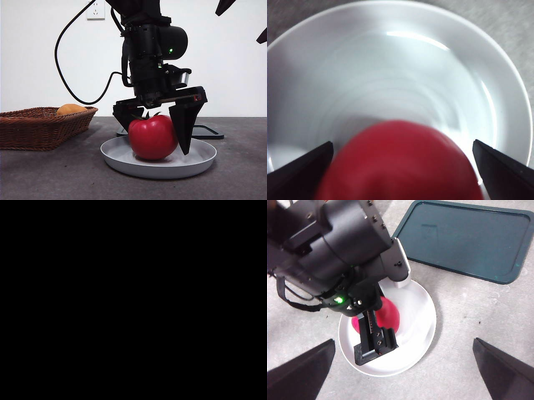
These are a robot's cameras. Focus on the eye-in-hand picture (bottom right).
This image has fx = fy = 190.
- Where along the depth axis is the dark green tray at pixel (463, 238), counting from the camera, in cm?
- It's about 38.1 cm away.
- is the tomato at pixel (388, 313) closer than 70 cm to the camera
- Yep
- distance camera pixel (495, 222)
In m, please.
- The camera is 0.375 m from pixel (495, 222).
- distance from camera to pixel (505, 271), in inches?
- Roughly 12.9 in.
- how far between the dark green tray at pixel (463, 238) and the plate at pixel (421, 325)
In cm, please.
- It comes to 19.9 cm.
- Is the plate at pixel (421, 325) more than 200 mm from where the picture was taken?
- Yep
